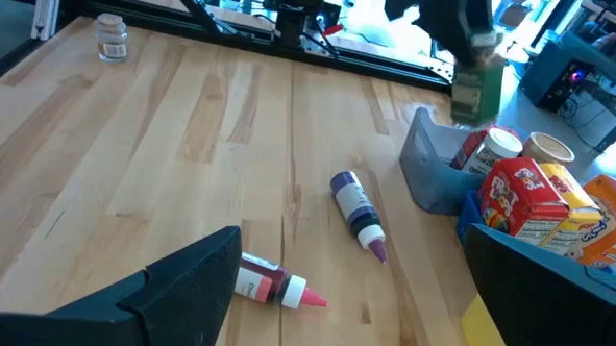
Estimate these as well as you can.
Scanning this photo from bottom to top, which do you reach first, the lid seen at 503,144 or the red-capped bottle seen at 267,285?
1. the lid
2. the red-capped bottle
2
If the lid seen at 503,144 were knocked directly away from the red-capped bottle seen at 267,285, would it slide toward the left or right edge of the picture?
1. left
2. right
2
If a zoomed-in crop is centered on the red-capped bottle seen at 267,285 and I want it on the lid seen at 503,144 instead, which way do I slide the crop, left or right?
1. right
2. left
1
